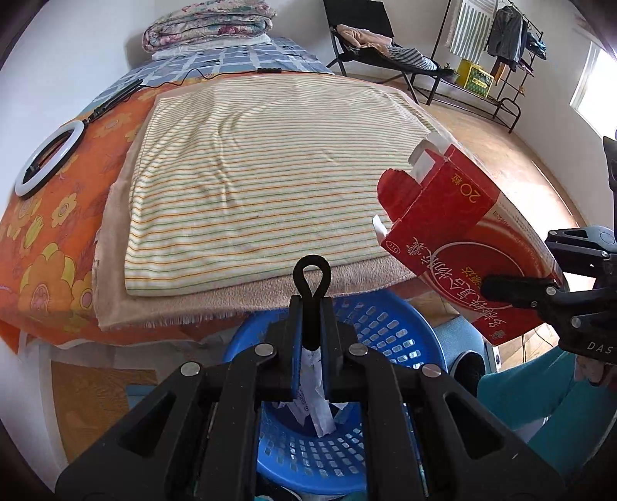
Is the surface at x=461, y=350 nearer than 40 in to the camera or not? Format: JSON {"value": true}
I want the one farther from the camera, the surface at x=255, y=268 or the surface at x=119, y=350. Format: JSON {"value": "surface at x=119, y=350"}
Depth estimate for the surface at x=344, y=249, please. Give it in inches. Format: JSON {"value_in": 8.8}
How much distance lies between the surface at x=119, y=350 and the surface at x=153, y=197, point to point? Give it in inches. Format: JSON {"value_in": 16.5}
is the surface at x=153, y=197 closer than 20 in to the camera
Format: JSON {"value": true}
